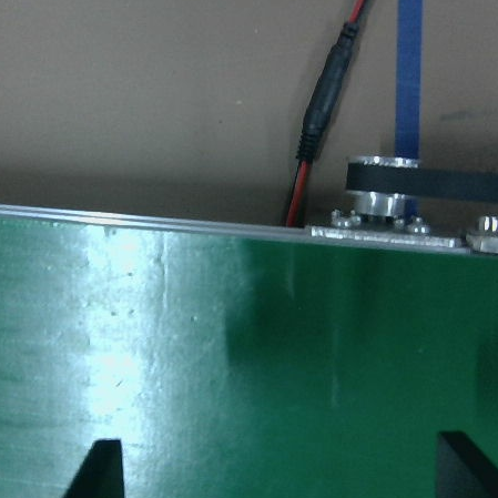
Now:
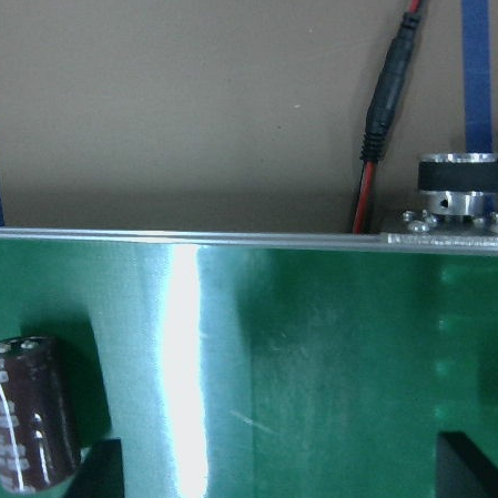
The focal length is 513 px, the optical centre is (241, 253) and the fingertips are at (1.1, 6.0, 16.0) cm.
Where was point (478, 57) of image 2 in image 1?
[410, 70]
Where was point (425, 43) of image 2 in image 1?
[362, 53]
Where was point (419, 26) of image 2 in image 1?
[357, 36]
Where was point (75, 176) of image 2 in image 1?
[12, 156]
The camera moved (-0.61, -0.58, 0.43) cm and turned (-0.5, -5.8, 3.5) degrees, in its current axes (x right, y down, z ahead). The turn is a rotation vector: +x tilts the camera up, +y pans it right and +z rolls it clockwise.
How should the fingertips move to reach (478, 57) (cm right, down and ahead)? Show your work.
In image 1: (410, 70)
Lens distortion: small
Corrected for the turn = (410, 70) rotated by (0.5, 5.8, -3.5) degrees = (458, 46)
Disparity in x = 458 - 478 = -20 px
Pixels from centre = 458 - 241 = 217 px
Depth = (focal length * move right - pixels from centre * move ahead) / disparity = (513 * (-0.61) - 217 * 0.43) / (-20) = (-312.93 - 93.31) / (-20) = -406.24 / (-20) = 20.3 cm
Right of the camera = (x - centre x) * depth / focal length = (478 - 241) * 20.3 / 513 = 9.4 cm
Down from the camera = (y - centre y) * depth / focal length = (57 - 253) * 20.3 / 513 = -7.8 cm
From the fingertips = (right, down, depth) - fingertips = (9.4, -7.8, 20.3) - (1.1, 6.0, 16.0) = (8.3, -13.8, 4.3) cm
Between the fingers? no
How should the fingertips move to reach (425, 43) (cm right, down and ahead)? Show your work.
In image 1: (362, 53)
Lens distortion: small
Corrected for the turn = (362, 53) rotated by (0.5, 5.8, -3.5) degrees = (406, 33)
Disparity in x = 406 - 425 = -19 px
Pixels from centre = 406 - 241 = 165 px
Depth = (focal length * move right - pixels from centre * move ahead) / disparity = (513 * (-0.61) - 165 * 0.43) / (-19) = (-312.93 - 70.95) / (-19) = -383.88 / (-19) = 20.2 cm
Right of the camera = (x - centre x) * depth / focal length = (425 - 241) * 20.2 / 513 = 7.2 cm
Down from the camera = (y - centre y) * depth / focal length = (43 - 253) * 20.2 / 513 = -8.3 cm
From the fingertips = (right, down, depth) - fingertips = (7.2, -8.3, 20.2) - (1.1, 6.0, 16.0) = (6.1, -14.3, 4.2) cm
Between the fingers? no
